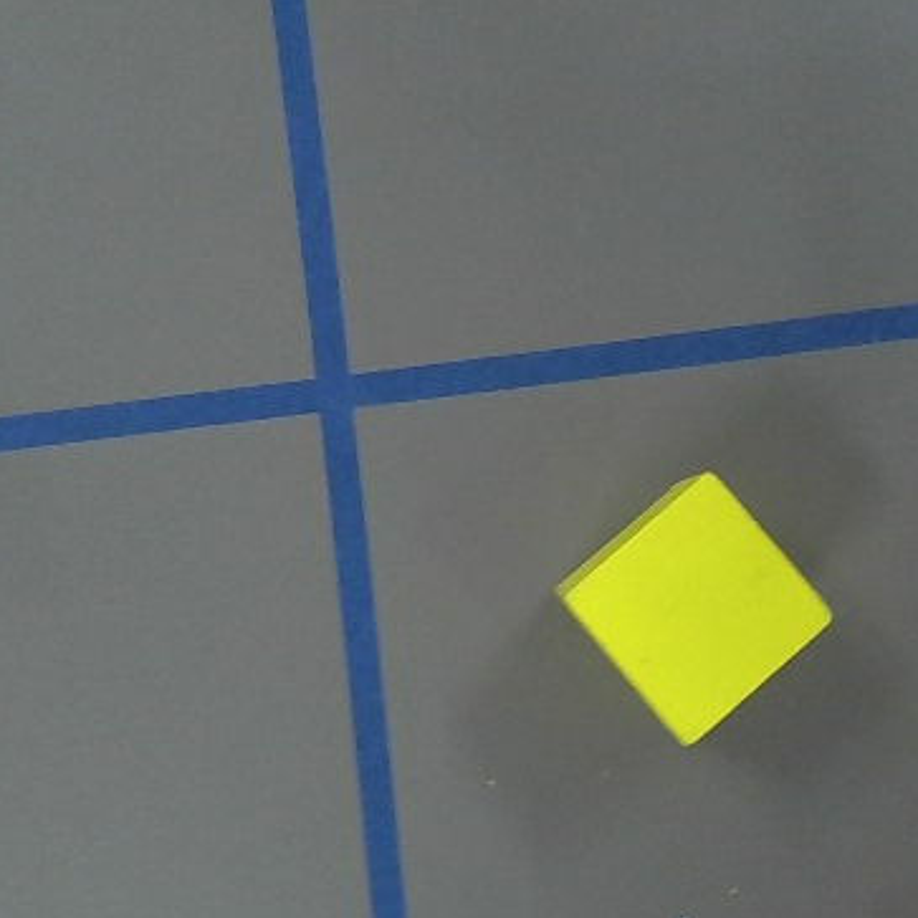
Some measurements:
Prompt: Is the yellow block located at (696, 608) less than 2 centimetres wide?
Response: No.

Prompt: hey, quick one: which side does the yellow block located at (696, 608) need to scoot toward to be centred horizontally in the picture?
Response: left

